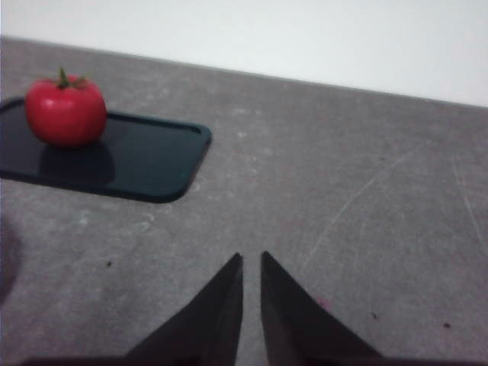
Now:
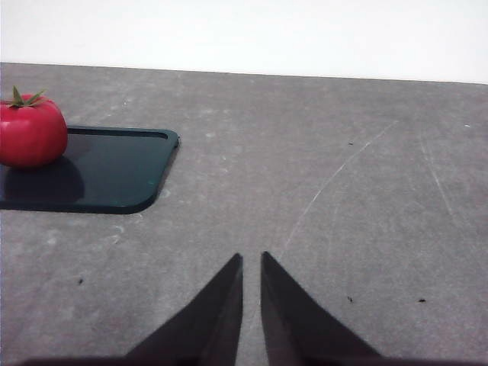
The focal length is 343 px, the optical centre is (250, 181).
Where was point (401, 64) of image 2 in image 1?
[438, 84]
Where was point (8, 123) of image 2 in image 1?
[52, 102]
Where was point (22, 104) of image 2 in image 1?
[67, 84]
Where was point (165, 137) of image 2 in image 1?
[198, 132]
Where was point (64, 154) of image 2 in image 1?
[101, 138]
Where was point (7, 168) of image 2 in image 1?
[44, 145]
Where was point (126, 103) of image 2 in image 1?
[161, 94]
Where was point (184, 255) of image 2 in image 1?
[211, 251]
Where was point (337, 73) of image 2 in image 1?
[371, 86]
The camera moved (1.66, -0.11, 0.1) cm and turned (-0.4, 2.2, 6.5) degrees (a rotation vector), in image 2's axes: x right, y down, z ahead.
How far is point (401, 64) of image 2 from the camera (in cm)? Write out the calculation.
Match in image 1: (438, 84)
Lens distortion: small
Without the rotation = (438, 84) rotated by (0.4, -2.2, -6.5) degrees = (410, 64)
Disparity in x = 410 - 401 = 9 px, too small to triangulate
Depth by eye ≈ 67.9 cm
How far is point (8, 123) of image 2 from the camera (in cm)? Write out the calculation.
Match in image 1: (52, 102)
Lens distortion: small
Without the rotation = (52, 102) rotated by (0.4, -2.2, -6.5) degrees = (26, 122)
Disparity in x = 26 - 8 = 18 px
Pixels from centre = 26 - 250 = -224 px
Depth = (focal length · move right - pixels from centre · move ahead) / disparity = (343 · 1.66 - (-224) · 0.1) / 18 = (569.38 - (-22.4)) / 18 = 591.78 / 18 = 32.9 cm
